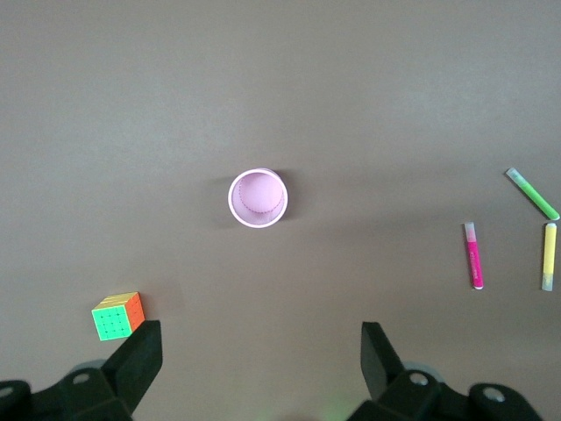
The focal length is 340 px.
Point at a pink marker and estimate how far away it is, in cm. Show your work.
Location: (470, 228)
Edge pixels: (469, 222), (478, 289)
Apparent size = sqrt((478 - 469)^2 + (289 - 222)^2) = 68 px
Real size ≈ 13.3 cm
Depth = focal length * real size / apparent size = 340 * 13.3 / 68 = 66.5 cm
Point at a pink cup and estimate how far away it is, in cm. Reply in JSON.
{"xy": [258, 196], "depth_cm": 60.5}
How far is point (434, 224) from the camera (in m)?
0.630
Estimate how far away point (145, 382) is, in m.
0.132
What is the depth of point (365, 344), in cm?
14.3
